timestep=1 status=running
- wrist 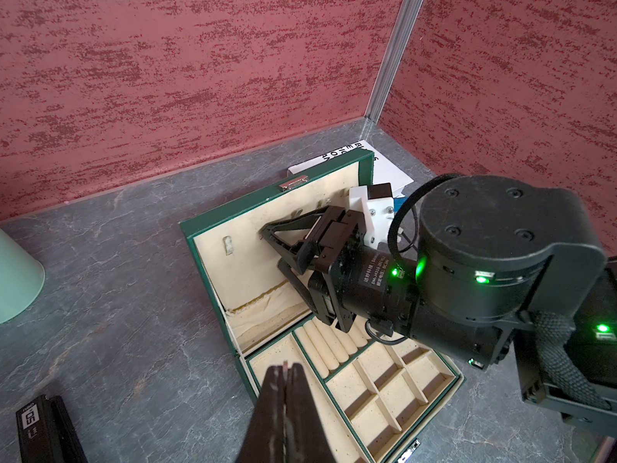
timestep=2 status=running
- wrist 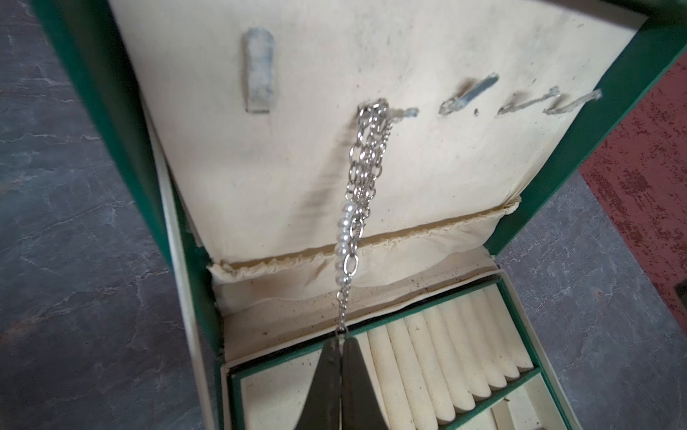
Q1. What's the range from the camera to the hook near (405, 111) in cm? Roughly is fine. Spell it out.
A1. ten centimetres

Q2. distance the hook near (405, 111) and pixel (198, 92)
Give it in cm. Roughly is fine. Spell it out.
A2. seven centimetres

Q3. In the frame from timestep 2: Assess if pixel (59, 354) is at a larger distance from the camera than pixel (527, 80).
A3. yes

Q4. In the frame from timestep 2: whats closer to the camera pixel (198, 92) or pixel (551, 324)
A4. pixel (198, 92)

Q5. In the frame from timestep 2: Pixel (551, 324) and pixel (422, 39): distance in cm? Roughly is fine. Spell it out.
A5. thirty-five centimetres

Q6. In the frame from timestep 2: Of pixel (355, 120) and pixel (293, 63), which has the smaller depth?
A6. pixel (293, 63)

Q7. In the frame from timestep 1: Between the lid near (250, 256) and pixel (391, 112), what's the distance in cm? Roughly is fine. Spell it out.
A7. seventy centimetres

